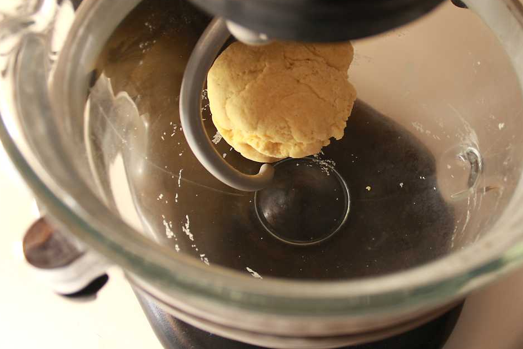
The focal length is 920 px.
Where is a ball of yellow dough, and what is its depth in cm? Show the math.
Pixel: (280, 97)
Opposite edges: (210, 108), (353, 87)
Apparent size = √((353 - 210)² + (108 - 87)²) = 145 px
Physical size ≈ 7.8 cm
Distance = focal length × physical size / apparent size = 920 × 7.8 / 145 = 49.5 cm
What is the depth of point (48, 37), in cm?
41.9
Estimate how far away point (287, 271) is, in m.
0.489
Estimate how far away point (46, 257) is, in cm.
41.3
